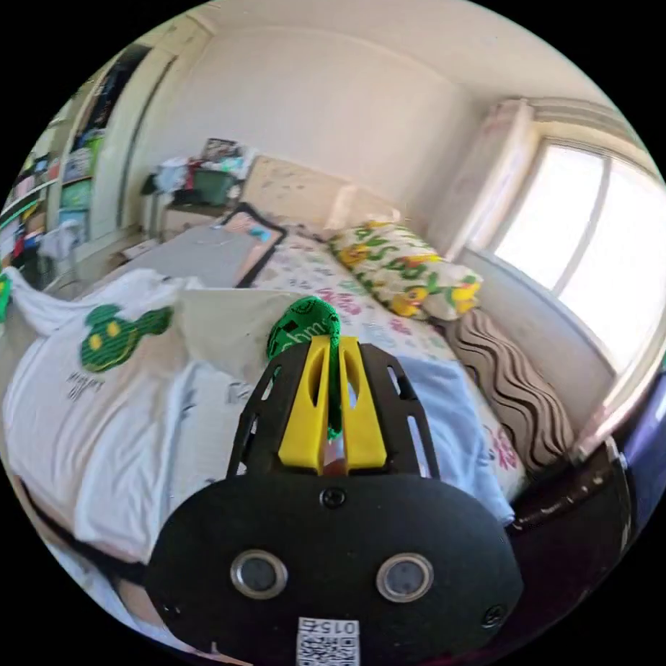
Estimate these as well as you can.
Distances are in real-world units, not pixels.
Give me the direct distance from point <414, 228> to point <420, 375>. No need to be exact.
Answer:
About 2.6 m
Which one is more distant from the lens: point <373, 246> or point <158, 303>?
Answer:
Point <373, 246>
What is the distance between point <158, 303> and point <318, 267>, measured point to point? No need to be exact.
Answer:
About 1.0 m
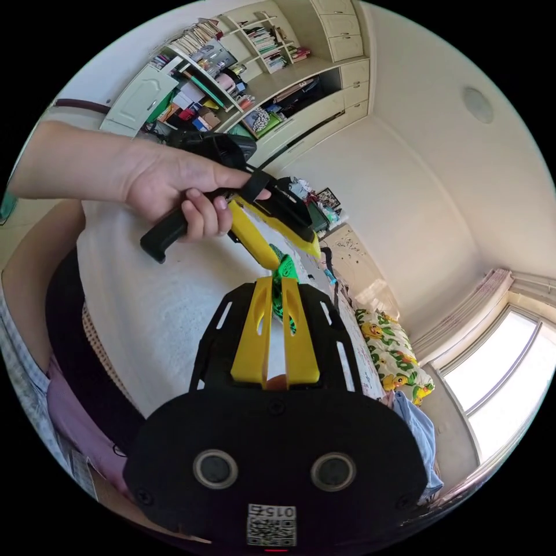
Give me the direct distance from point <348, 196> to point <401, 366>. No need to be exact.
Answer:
About 2.6 m
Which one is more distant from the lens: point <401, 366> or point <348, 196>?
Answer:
Point <348, 196>
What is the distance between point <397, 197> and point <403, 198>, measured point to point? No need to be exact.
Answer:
About 0.1 m
